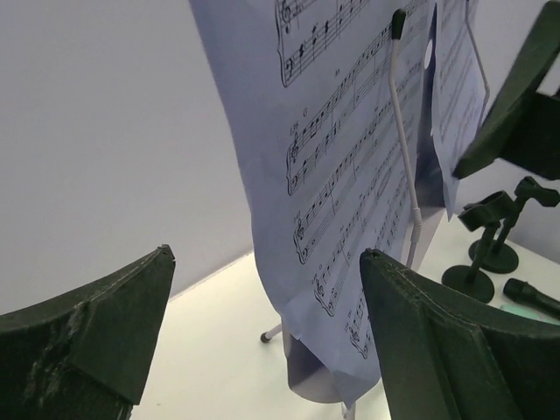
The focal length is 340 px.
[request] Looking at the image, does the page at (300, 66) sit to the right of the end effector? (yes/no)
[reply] yes
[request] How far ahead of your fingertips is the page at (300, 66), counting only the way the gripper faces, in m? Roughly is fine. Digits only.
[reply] 0.03
